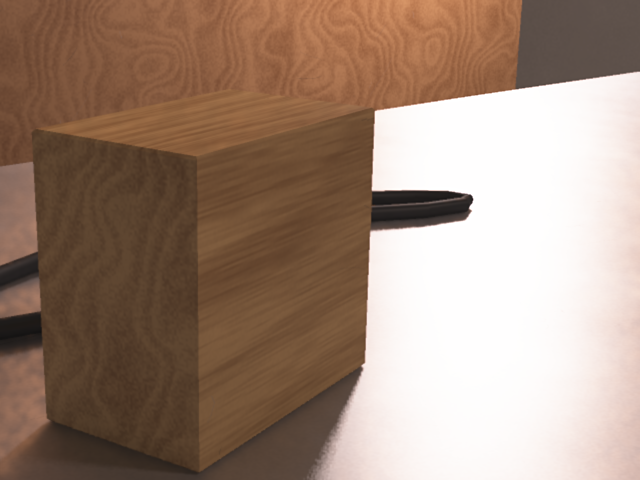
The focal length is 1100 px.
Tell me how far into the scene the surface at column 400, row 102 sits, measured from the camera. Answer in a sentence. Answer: The surface at column 400, row 102 has a depth from the camera of 986mm.
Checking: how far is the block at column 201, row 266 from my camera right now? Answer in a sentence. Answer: From the viewpoint of this photo, the block at column 201, row 266 is 193mm away.
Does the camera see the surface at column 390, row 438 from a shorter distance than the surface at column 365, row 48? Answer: Yes
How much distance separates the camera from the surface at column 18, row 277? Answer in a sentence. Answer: The estimated depth of the surface at column 18, row 277 from the camera is 304mm.
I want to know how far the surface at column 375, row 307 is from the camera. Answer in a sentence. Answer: The distance from the camera to the surface at column 375, row 307 is 292mm.
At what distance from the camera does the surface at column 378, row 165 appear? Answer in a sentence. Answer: The surface at column 378, row 165 has a depth from the camera of 452mm.
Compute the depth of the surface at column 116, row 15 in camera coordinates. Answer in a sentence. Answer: The camera's distance to the surface at column 116, row 15 comes out to 766mm.
